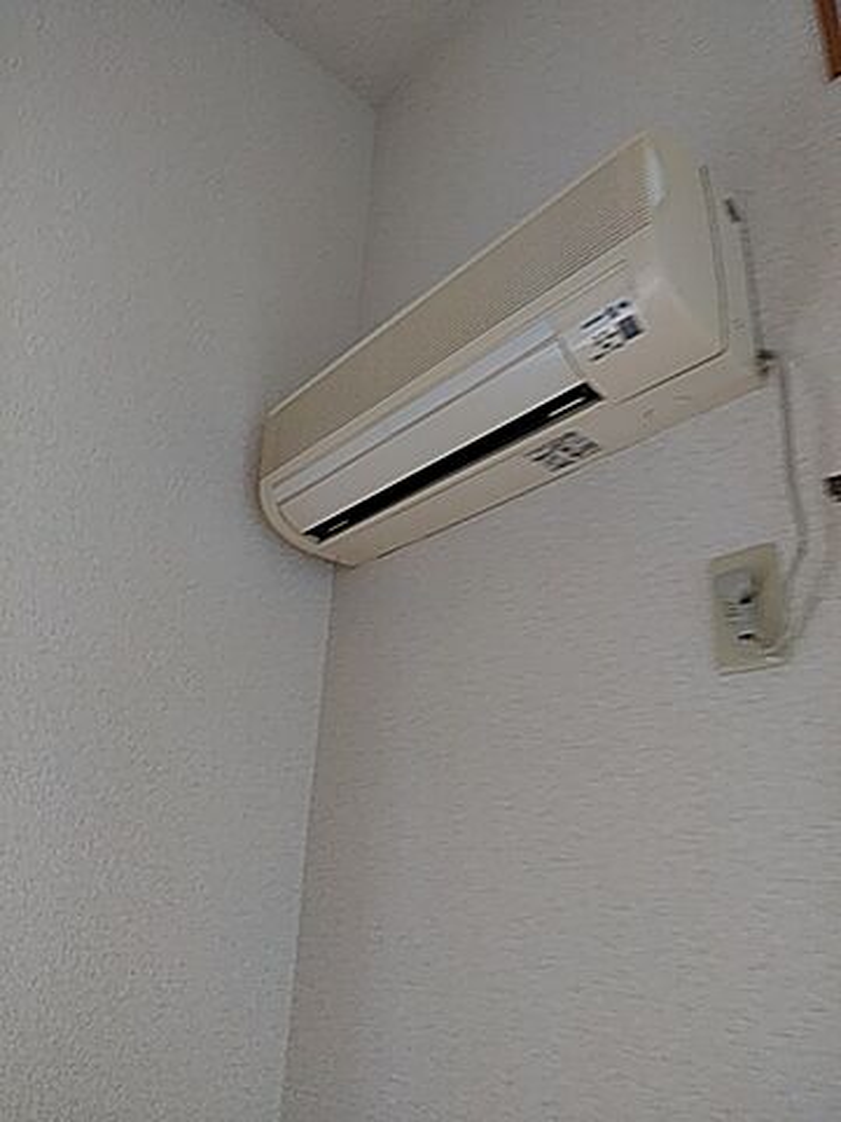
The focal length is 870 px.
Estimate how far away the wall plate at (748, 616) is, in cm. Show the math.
Opposite edges: (745, 547), (753, 669)
True span ≈ 12.0 cm
Span in the image = √((753 − 745)² + (669 − 547)²) = 122 px
Distance from the camera = focal length × true span ÷ span in the image = 870 × 12.0 ÷ 122 = 85.6 cm
